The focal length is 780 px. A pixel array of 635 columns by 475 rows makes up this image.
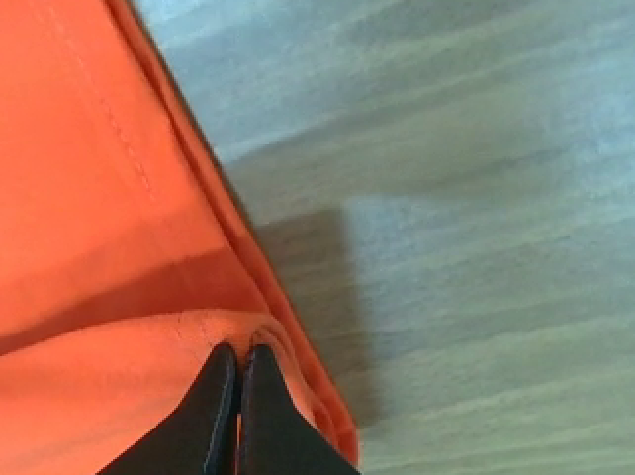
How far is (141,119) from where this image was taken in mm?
179

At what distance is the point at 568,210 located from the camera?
17.0 cm

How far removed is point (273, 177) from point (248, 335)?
3.7 centimetres

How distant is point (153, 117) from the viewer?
17.7cm

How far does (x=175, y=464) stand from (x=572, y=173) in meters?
0.112

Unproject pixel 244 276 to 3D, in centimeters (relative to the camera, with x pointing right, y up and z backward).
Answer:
(-1.8, -1.0, -19.1)

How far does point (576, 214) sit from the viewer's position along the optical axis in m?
0.170

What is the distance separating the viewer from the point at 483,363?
19.1 centimetres

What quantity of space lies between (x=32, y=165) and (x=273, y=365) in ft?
0.313

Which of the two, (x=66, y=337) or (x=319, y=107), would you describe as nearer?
(x=319, y=107)

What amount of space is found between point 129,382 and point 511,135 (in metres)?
0.112

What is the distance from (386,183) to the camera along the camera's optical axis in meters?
0.175

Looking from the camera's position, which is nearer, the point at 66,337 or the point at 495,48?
the point at 495,48

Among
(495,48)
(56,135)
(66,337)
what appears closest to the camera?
(495,48)

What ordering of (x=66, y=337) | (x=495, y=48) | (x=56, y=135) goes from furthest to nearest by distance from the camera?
(x=66, y=337) → (x=56, y=135) → (x=495, y=48)

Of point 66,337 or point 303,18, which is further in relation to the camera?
point 66,337

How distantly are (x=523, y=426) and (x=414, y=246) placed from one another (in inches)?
2.25

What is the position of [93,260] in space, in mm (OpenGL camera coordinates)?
(-58, -6, -199)

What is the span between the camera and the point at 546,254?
17.5 centimetres

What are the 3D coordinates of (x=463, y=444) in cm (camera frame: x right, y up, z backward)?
(3.8, -5.4, -20.4)

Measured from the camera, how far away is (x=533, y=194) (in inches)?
6.68

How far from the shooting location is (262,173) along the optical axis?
0.180 meters
